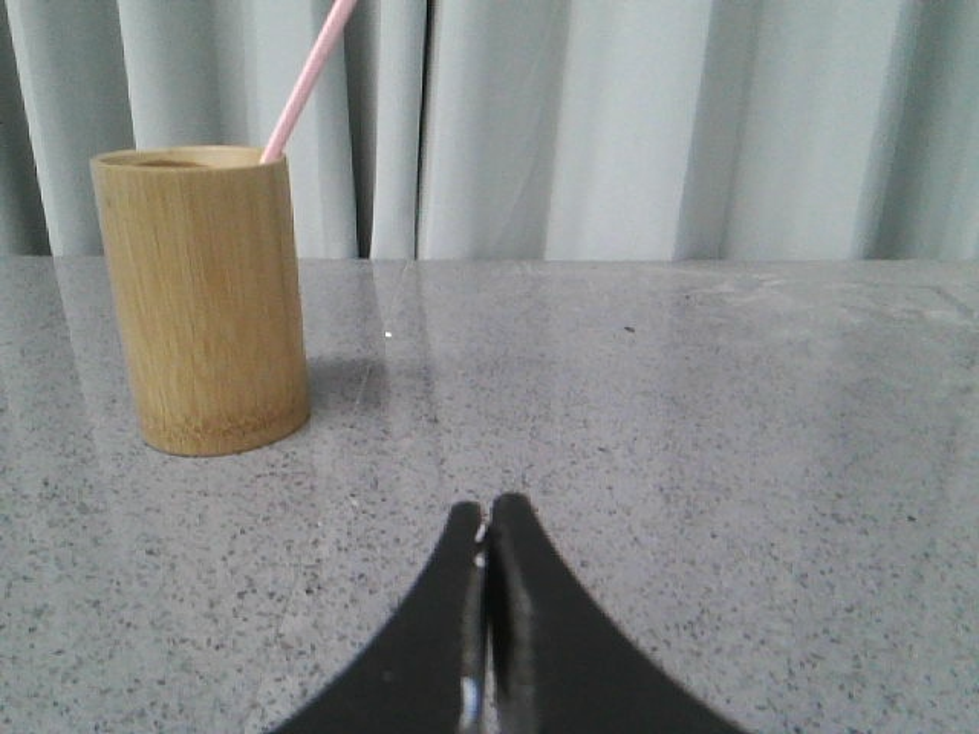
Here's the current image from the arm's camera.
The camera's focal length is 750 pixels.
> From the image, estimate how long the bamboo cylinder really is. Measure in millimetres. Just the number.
148
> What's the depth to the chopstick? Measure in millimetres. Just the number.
332
